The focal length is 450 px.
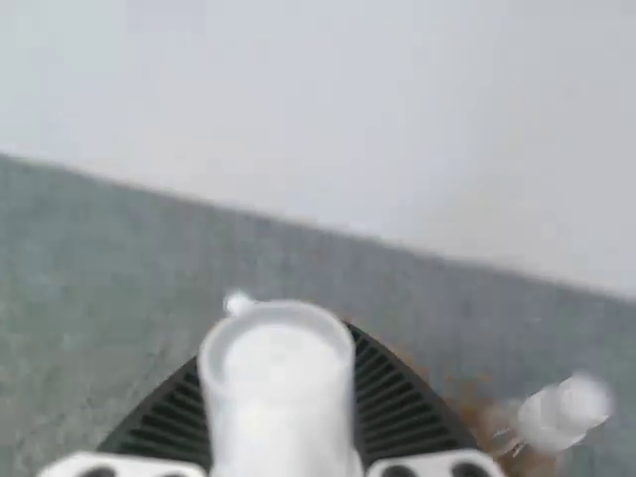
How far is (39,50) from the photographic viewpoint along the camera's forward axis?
1.161 ft

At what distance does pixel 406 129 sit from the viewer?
13.15 inches

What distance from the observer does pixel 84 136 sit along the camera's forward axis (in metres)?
0.410

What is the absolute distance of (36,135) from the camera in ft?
1.384

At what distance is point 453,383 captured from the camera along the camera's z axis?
325 mm

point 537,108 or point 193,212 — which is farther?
point 193,212

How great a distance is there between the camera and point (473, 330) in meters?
0.356

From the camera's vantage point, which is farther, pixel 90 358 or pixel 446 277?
pixel 446 277

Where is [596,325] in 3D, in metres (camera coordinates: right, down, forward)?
(0.221, 0.071, 0.370)

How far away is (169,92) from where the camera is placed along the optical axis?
0.357 metres

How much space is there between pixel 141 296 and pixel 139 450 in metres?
0.297

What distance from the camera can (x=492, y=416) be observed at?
26.0 centimetres

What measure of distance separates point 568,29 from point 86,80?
13.88 inches

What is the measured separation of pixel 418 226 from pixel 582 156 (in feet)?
0.447

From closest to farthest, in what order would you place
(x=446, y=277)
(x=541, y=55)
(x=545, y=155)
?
(x=541, y=55) < (x=545, y=155) < (x=446, y=277)

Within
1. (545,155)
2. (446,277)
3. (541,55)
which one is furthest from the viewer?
(446,277)

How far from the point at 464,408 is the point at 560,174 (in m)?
0.186

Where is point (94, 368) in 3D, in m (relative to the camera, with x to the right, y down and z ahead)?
(-0.160, 0.089, 0.309)

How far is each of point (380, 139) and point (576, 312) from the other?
22.0cm

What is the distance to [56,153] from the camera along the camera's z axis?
433 millimetres

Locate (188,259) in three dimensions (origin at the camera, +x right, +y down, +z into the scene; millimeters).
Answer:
(-117, 17, 377)

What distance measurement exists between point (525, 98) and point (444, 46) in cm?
6.5

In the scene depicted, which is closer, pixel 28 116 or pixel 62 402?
pixel 62 402
